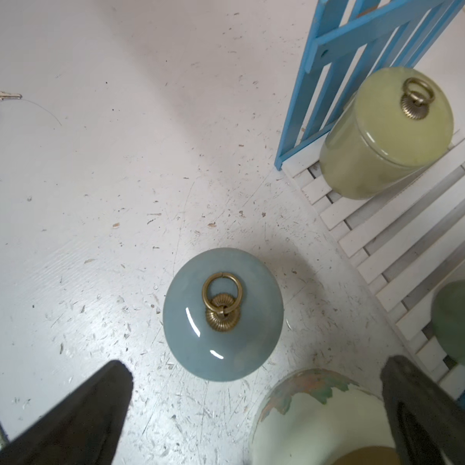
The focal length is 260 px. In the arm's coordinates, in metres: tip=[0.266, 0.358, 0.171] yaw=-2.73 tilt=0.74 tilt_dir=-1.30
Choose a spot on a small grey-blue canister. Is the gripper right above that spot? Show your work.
Small grey-blue canister: pixel (223, 318)
Spot straight below the gripper: (238, 345)
Offset right in the picture ≈ -0.010 m
Offset up in the picture ≈ 0.015 m
Picture right, in the arm's axes = (cos(yaw), sin(yaw)) = (cos(-2.73), sin(-2.73)) = (-0.916, -0.400)
Picture up, in the arm's axes = (-sin(yaw), cos(yaw)) = (0.400, -0.916)
Move = offset right × picture right + offset up × picture up = -0.010 × (-0.916, -0.400) + 0.015 × (0.400, -0.916) = (0.015, -0.010) m
Goal = tip + move = (0.266, 0.358) + (0.015, -0.010) = (0.281, 0.348) m
Distance to move = √(0.015² + (-0.010)²) = 0.018 m
Lined up (within 0.02 m)? 0.018 < 0.02, so yes
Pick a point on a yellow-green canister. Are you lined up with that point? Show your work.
Yellow-green canister: pixel (386, 132)
Spot straight below the gripper: (238, 345)
Offset right in the picture ≈ 0.102 m
Offset up in the picture ≈ 0.137 m
Picture right, in the arm's axes = (cos(yaw), sin(yaw)) = (cos(-2.73), sin(-2.73)) = (-0.916, -0.400)
Picture up, in the arm's axes = (-sin(yaw), cos(yaw)) = (0.400, -0.916)
Move = offset right × picture right + offset up × picture up = 0.102 × (-0.916, -0.400) + 0.137 × (0.400, -0.916) = (-0.039, -0.166) m
Goal = tip + move = (0.266, 0.358) + (-0.039, -0.166) = (0.227, 0.192) m
Distance to move = √((-0.039)² + (-0.166)²) = 0.171 m
Lined up (within 0.02 m)? 0.171 ≥ 0.02, so no
